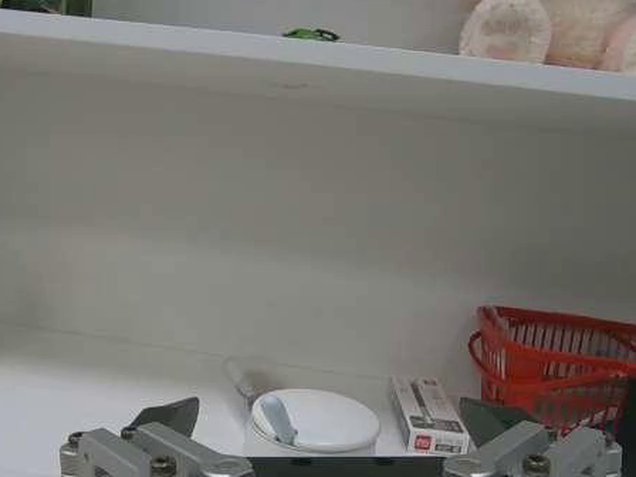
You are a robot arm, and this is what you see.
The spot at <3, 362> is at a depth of 60.1 cm.
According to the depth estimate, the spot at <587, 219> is 66.2 cm from the camera.
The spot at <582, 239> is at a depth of 66.5 cm.
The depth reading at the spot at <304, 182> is 67.9 cm.
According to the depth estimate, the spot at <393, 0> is 65.3 cm from the camera.
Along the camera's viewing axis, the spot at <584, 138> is 65.1 cm out.
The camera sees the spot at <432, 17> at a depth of 65.2 cm.
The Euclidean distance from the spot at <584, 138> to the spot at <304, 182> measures 32.4 cm.
